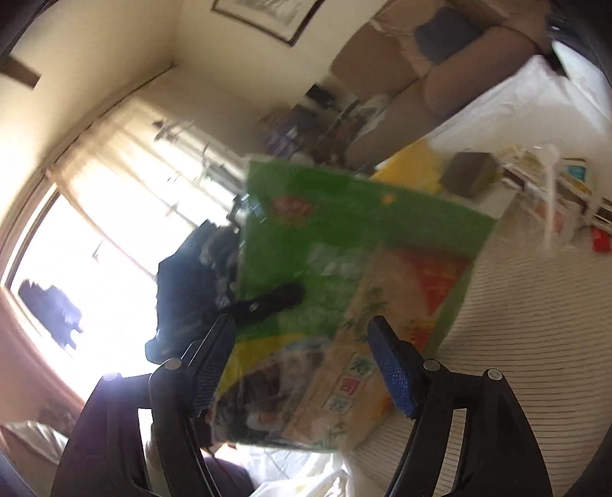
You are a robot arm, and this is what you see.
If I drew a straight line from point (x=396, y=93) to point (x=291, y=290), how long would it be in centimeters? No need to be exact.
Approximately 152 centimeters
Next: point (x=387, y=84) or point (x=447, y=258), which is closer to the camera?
Point (x=447, y=258)
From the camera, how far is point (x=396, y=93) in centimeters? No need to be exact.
Approximately 113 centimeters
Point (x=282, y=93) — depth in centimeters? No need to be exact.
Approximately 174 centimeters
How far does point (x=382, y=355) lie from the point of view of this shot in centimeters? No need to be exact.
Approximately 9 centimeters
